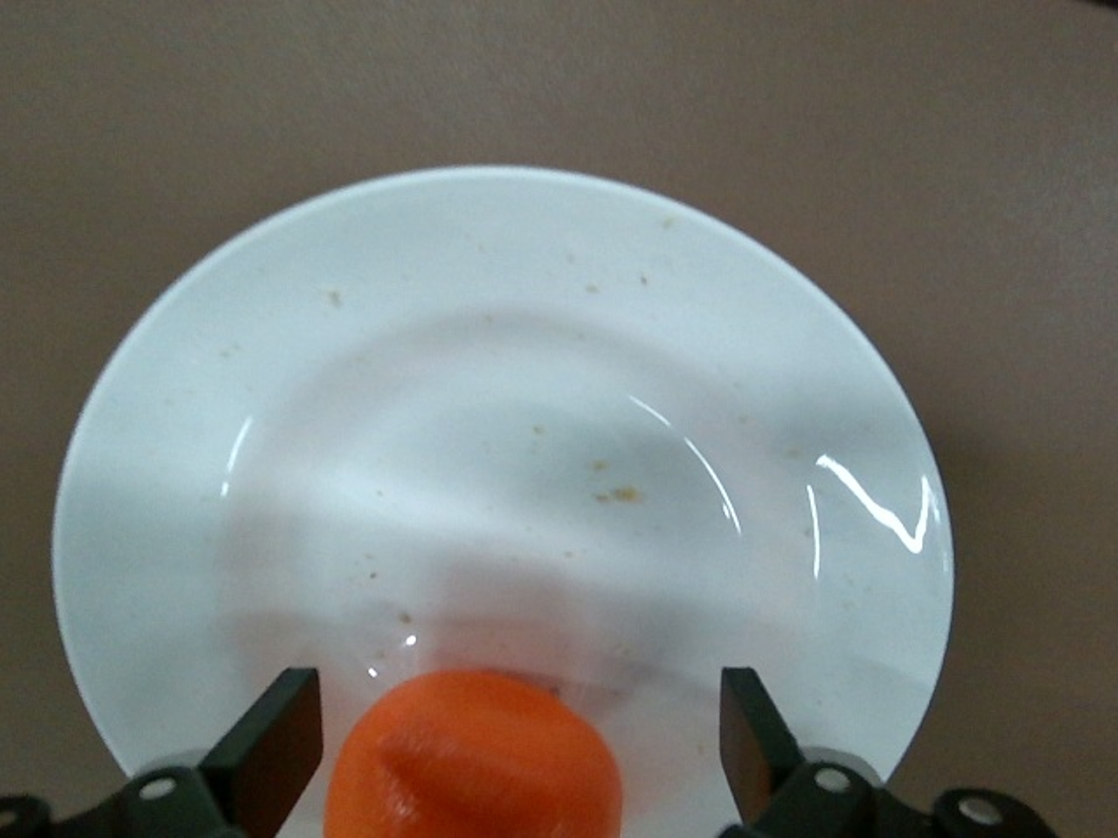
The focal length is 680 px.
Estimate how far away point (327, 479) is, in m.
0.196
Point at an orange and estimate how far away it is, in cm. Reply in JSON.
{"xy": [476, 756], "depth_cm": 17.0}
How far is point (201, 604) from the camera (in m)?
0.194
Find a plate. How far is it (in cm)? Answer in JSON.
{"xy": [526, 384], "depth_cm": 18.8}
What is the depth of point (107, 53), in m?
0.165
